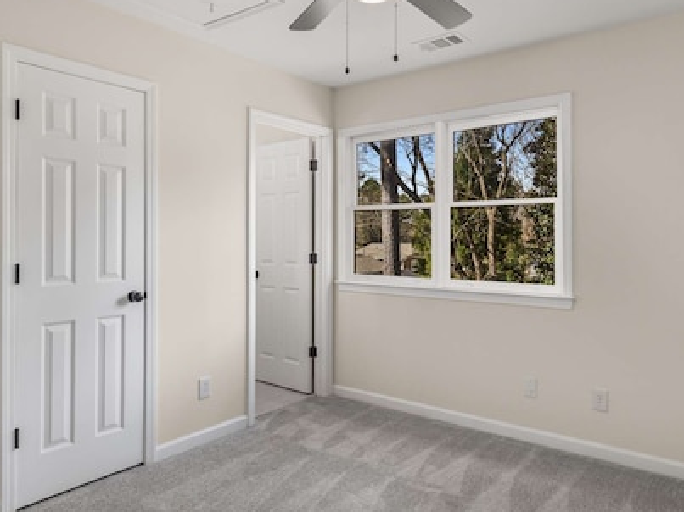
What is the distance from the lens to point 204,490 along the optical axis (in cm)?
286

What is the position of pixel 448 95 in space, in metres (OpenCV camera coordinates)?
(0.78, -1.17, 3.70)

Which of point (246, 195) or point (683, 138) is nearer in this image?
point (683, 138)

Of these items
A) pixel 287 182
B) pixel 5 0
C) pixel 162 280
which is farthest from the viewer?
pixel 287 182

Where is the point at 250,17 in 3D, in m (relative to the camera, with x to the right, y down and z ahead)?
(-0.52, -1.37, 2.96)

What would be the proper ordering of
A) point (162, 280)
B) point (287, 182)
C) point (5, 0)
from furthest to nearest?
point (287, 182), point (162, 280), point (5, 0)

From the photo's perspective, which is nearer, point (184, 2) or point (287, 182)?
point (184, 2)

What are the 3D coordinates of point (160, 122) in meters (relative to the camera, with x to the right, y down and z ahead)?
(-1.10, -0.81, 3.18)

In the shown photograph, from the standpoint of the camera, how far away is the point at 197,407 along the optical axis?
3469 mm

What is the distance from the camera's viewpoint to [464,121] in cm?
367

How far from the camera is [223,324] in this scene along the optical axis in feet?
11.9

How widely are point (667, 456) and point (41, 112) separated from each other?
3817mm

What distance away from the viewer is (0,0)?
248 cm

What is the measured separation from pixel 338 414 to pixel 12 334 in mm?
2238

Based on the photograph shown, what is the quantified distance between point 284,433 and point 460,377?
1282 mm

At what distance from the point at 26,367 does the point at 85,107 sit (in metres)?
1.35

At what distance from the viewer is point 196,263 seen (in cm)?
343

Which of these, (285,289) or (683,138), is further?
(285,289)

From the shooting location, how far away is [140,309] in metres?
3.13

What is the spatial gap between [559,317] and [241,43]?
8.86ft

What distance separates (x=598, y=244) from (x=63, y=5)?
325cm

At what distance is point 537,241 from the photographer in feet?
11.3

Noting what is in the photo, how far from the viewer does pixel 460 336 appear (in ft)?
12.2
